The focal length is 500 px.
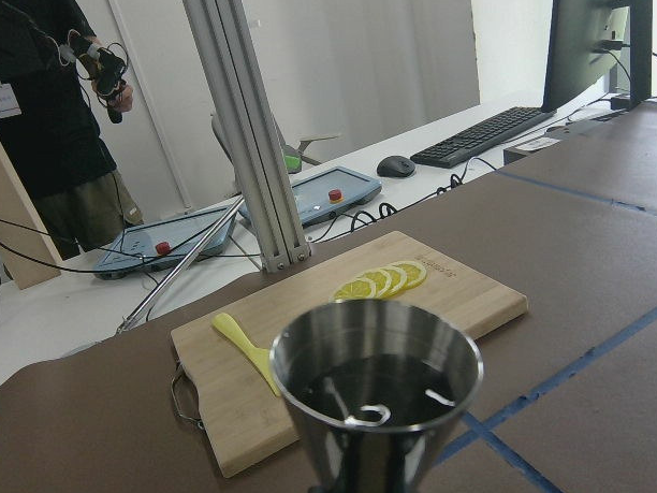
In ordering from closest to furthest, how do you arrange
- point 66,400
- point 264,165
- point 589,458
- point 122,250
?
1. point 589,458
2. point 66,400
3. point 264,165
4. point 122,250

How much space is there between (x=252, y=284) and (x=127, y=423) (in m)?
0.242

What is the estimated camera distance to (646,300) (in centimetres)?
48.2

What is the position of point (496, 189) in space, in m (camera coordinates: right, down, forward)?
(0.265, -0.090, 0.789)

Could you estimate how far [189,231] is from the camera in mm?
1128

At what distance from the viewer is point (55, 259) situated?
45.47 inches

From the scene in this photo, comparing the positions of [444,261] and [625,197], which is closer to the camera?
[444,261]

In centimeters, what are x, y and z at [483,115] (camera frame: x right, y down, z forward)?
(48.3, -40.8, 155.6)

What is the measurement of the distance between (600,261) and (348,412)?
0.463 metres

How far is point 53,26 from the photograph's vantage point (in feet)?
4.659

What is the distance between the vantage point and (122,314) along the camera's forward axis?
3.016 feet

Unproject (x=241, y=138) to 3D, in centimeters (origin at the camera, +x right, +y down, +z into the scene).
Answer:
(-10.8, -13.3, 61.5)

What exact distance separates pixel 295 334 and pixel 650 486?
0.279 metres

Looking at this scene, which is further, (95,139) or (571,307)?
(95,139)

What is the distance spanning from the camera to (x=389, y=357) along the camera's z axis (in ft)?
0.697

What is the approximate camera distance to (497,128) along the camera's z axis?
4.377ft

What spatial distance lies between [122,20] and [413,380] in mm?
2437

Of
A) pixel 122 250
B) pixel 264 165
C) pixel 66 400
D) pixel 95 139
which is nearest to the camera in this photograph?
pixel 66 400

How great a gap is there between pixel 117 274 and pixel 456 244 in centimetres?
73.7

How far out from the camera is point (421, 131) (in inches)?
60.99

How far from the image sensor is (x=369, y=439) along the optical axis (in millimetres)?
167

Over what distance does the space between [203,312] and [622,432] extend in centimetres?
47.2

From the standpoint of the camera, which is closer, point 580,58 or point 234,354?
point 234,354
